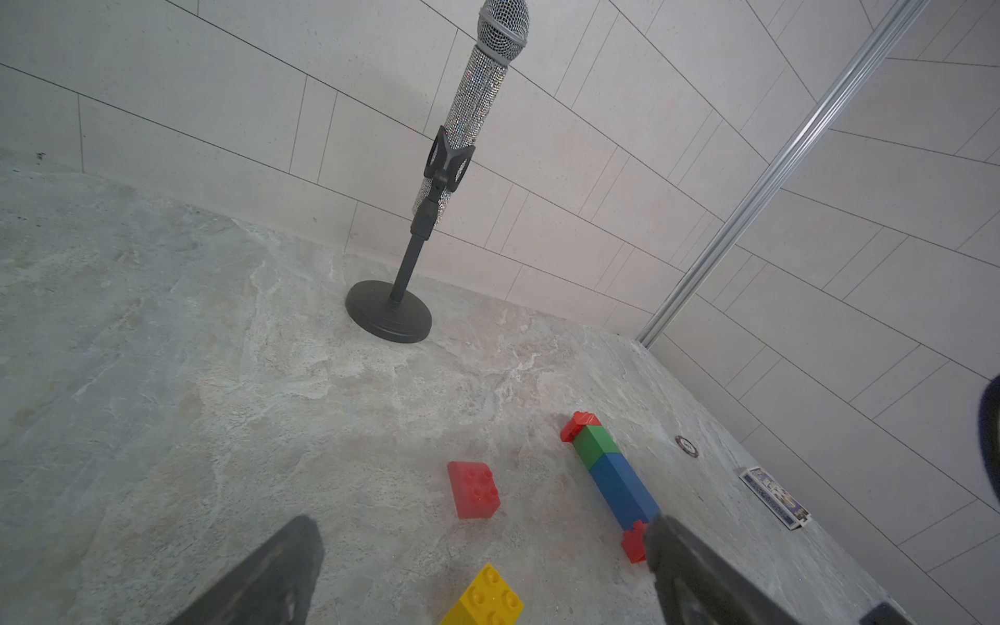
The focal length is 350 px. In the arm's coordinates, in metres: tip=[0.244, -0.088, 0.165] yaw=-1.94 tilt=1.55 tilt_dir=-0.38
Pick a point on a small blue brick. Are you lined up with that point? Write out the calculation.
Small blue brick: at (626, 496)
Spot straight below the gripper: below the image
Error right in the image ≈ 0.226 m
Error up in the image ≈ 0.181 m
Image right, in the arm's axes = (cos(yaw), sin(yaw)) = (cos(-1.94), sin(-1.94)) = (-0.361, -0.933)
Image up, in the arm's axes = (-sin(yaw), cos(yaw)) = (0.933, -0.361)
Move = error right · image right + error up · image up = 0.226 · (-0.361, -0.933) + 0.181 · (0.933, -0.361) = (0.087, -0.276) m
Target = tip + move = (0.244, -0.088) + (0.087, -0.276) = (0.331, -0.364) m
Length of the move = √(0.087² + (-0.276)²) = 0.289 m
Lined up (within 0.02 m)? 0.289 ≥ 0.02, so no
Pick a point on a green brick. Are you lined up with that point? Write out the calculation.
Green brick: at (591, 444)
Spot straight below the gripper: below the image
Error right in the image ≈ 0.202 m
Error up in the image ≈ 0.238 m
Image right, in the arm's axes = (cos(yaw), sin(yaw)) = (cos(-1.94), sin(-1.94)) = (-0.361, -0.933)
Image up, in the arm's axes = (-sin(yaw), cos(yaw)) = (0.933, -0.361)
Move = error right · image right + error up · image up = 0.202 · (-0.361, -0.933) + 0.238 · (0.933, -0.361) = (0.149, -0.274) m
Target = tip + move = (0.244, -0.088) + (0.149, -0.274) = (0.393, -0.362) m
Length of the move = √(0.149² + (-0.274)²) = 0.312 m
Lined up (within 0.02 m)? 0.312 ≥ 0.02, so no
